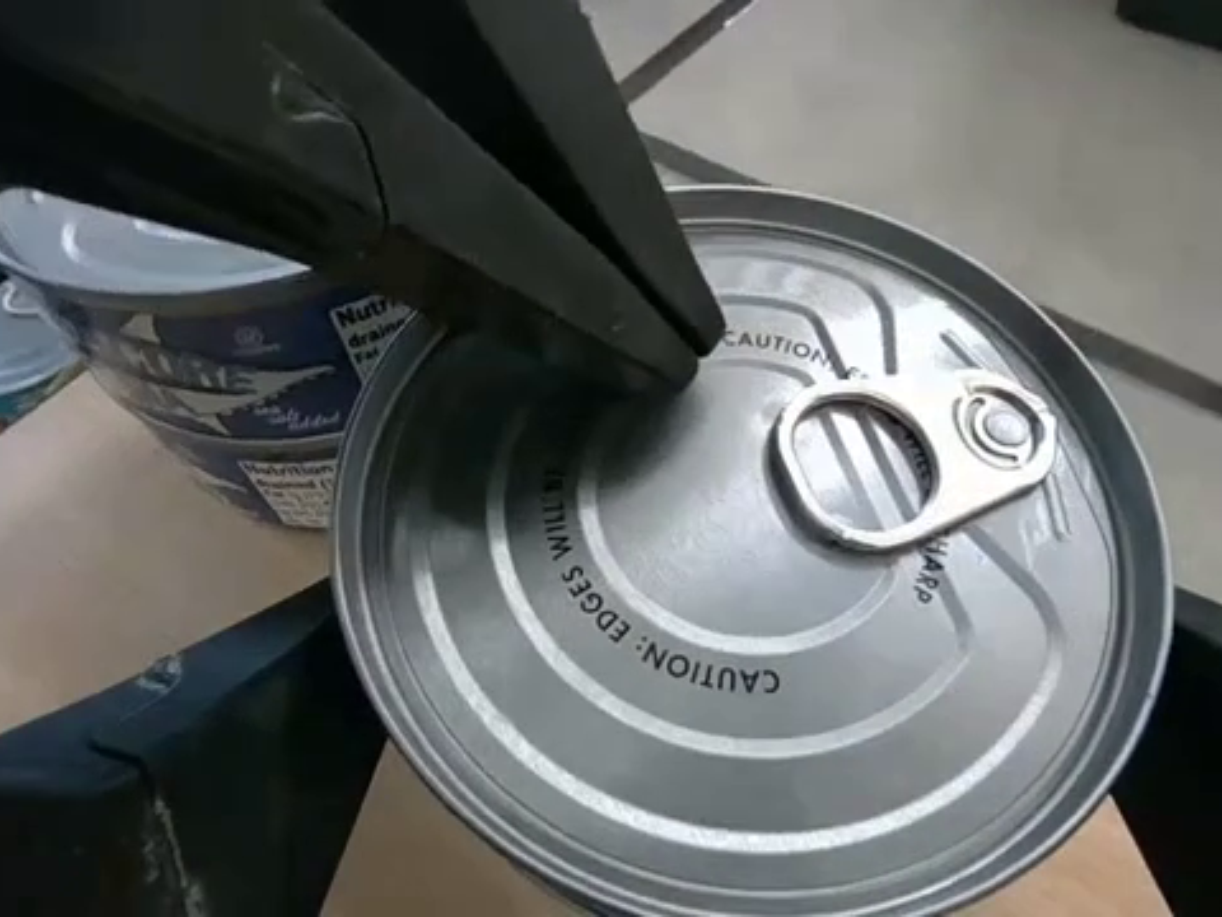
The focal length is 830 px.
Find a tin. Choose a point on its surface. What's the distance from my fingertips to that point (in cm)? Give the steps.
Where the fingertips would meet: pixel (747, 597), depth: about 10.9 cm
Tin: pixel (757, 612), depth: about 8.3 cm
Forward = object depth - fingertip depth = 8.3 - 10.9 = -2.6 cm
Right of the fingertips: about -0.1 cm
Down from the fingertips: about -0.3 cm
Total distance = sqrt(forward^2 + right^2 + down^2) = sqrt((-2.6)^2 + (-0.1)^2 + (-0.3)^2) = 2.6 cm
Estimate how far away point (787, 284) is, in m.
0.10
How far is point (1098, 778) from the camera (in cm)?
7.6
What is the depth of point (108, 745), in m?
0.06
